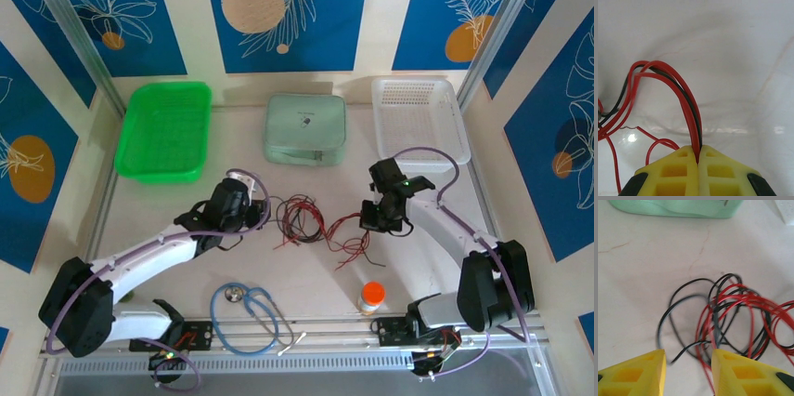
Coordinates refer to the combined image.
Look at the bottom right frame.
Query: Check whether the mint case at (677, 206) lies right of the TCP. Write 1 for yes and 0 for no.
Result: 0
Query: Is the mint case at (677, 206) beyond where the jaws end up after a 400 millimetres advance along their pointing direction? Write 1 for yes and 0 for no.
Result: 0
